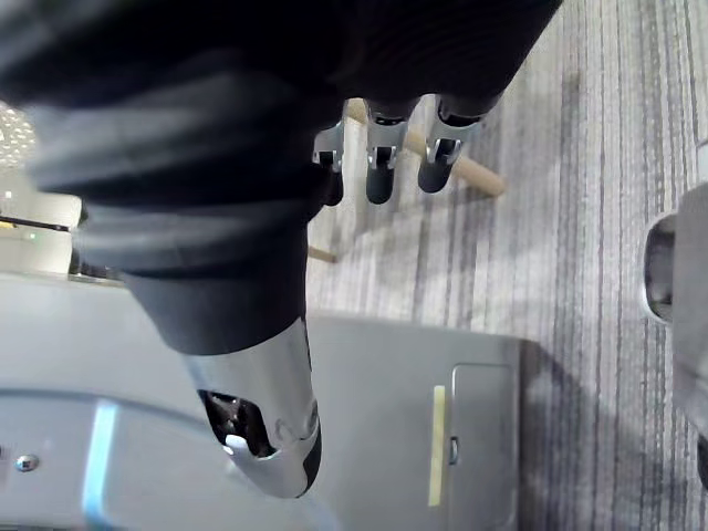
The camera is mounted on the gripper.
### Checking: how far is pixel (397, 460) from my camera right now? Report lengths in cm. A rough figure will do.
Approx. 28 cm.

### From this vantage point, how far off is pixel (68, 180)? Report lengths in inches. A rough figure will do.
Approx. 2 in.

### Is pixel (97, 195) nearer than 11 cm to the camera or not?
Yes.

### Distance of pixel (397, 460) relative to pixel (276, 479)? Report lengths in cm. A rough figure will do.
Approx. 24 cm.

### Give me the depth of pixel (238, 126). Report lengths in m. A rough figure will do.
Approx. 0.04 m.

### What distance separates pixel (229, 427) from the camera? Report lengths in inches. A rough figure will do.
Approx. 3 in.

